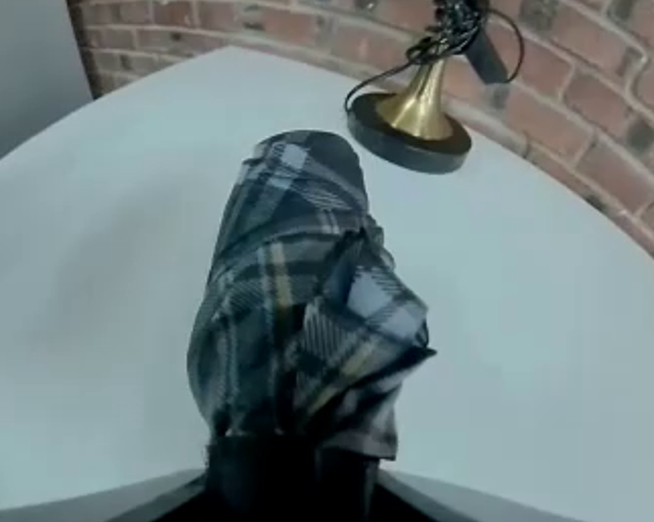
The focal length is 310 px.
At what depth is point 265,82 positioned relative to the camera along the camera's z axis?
376 millimetres

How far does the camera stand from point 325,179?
0.112 m

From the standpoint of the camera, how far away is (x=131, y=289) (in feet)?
0.578

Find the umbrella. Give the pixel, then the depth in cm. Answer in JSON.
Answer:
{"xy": [303, 293], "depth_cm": 9.2}

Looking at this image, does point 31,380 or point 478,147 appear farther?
point 478,147

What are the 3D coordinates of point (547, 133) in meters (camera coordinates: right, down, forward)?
(0.276, -0.170, 0.348)

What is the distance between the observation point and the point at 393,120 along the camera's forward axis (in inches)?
11.74

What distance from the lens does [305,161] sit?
0.368 ft

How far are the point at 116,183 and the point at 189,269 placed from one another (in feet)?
0.400

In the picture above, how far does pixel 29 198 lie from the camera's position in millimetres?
212

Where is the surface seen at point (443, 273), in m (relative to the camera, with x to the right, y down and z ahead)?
(0.087, 0.007, 0.226)

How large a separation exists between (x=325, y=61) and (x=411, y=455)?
0.488 meters

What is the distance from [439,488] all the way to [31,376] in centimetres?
24.9

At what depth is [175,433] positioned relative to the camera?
131mm

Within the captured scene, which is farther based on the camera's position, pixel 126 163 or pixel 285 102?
pixel 285 102

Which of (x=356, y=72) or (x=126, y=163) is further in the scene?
(x=356, y=72)

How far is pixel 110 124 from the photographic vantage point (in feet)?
0.945

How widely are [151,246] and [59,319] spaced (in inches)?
3.11
